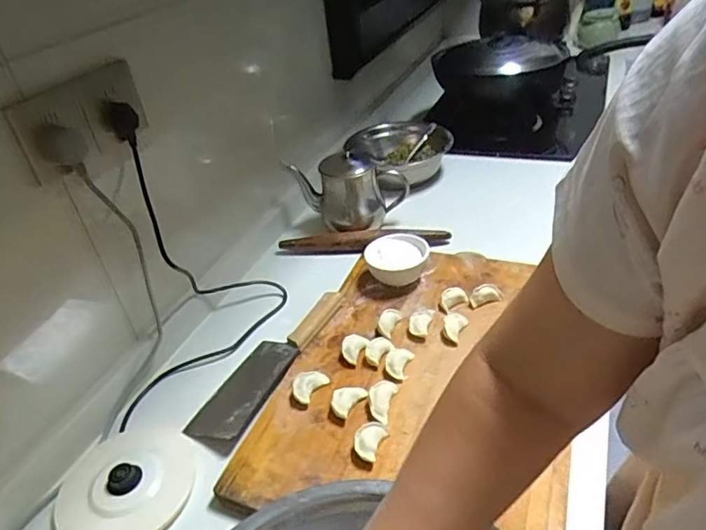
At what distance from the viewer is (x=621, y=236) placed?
0.852 feet

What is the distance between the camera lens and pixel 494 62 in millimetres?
1288

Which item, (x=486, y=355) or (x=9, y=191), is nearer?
(x=486, y=355)

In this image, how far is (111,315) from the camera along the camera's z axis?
76.9 cm

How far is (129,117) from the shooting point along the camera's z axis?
685mm

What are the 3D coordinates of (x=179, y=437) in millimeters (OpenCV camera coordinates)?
(-222, 221, 687)

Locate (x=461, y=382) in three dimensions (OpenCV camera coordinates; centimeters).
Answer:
(7.7, 8.3, 38.0)

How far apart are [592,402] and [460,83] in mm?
1026

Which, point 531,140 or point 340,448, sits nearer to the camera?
point 340,448

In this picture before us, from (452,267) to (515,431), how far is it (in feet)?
1.748

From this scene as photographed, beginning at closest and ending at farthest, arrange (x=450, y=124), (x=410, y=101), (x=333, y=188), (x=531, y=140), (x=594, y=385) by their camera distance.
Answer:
(x=594, y=385) < (x=333, y=188) < (x=450, y=124) < (x=531, y=140) < (x=410, y=101)

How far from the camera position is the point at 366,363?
0.722 m

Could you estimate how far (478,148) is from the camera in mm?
1277

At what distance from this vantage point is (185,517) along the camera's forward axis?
58.5 centimetres

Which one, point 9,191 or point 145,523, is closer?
point 145,523

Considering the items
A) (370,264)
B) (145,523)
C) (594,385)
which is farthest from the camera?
(370,264)

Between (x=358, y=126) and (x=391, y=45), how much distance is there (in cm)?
26.9

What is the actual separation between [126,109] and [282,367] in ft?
1.283

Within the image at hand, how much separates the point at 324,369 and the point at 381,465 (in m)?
0.163

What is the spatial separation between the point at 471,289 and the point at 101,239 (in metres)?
0.531

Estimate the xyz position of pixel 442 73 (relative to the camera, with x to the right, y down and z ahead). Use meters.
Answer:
(0.207, -0.445, 1.244)

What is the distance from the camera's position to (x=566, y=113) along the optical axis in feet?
5.134

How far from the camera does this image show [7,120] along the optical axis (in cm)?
57.8
